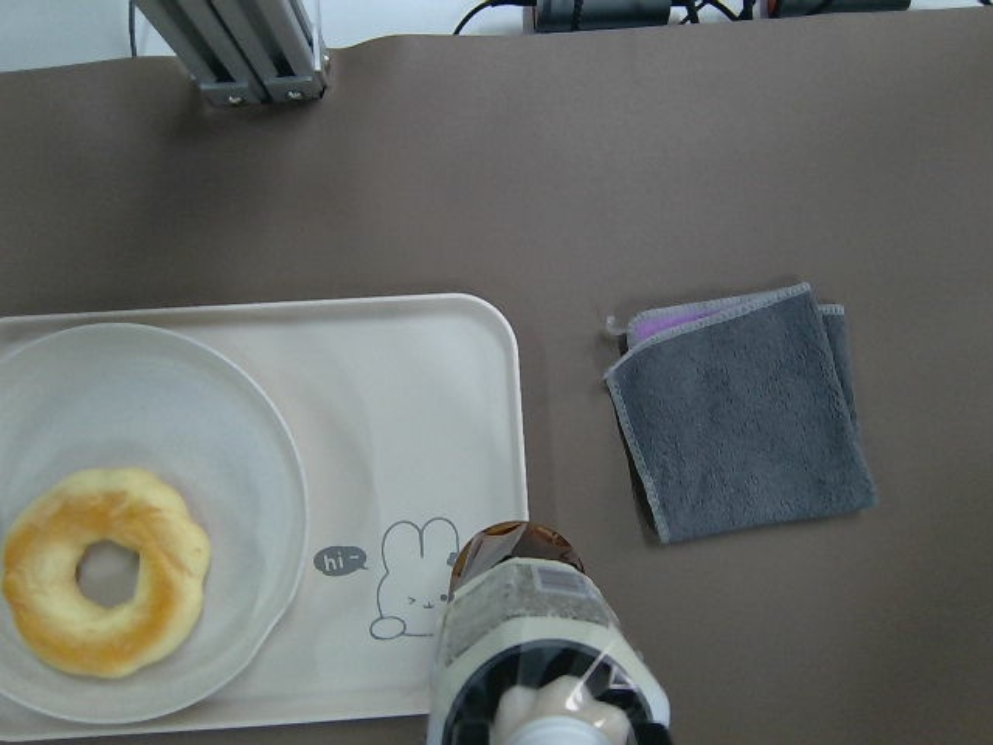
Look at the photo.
Query: Checking: how far is the grey cloth near (x=733, y=396) from my camera right now, in cm? No need to be exact.
Result: 40
Query: Estimate the grey cloth near (x=733, y=396)'s real width, not how big it looks in the image. I need it in cm. No need to be exact.
Result: 13
Query: Need depth of the tray near (x=394, y=391) from the camera. I need it in cm. No need to be exact.
Result: 40
